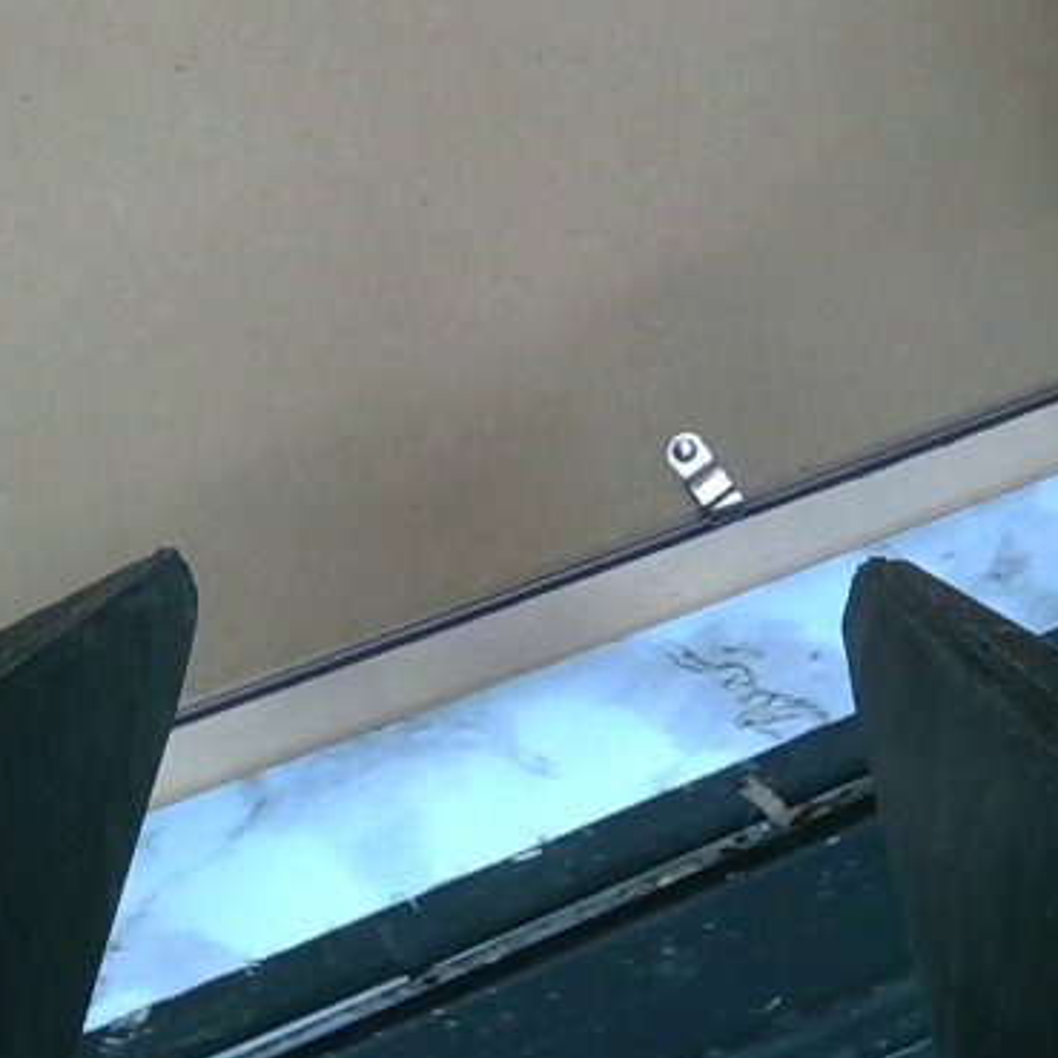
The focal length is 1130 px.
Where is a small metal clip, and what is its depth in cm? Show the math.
Pixel: (689, 457)
Endpoints: (676, 436), (726, 509)
Apparent span = √((726 − 676)² + (509 − 436)²) = 88 px
Real span ≈ 2.0 cm
Depth = focal length × real span / apparent span = 1130 × 2.0 / 88 = 25.7 cm
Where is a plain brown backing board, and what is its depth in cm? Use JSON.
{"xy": [273, 164], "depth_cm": 23.3}
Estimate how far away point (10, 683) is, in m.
0.100
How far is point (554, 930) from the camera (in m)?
0.270
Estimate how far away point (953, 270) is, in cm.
25.3
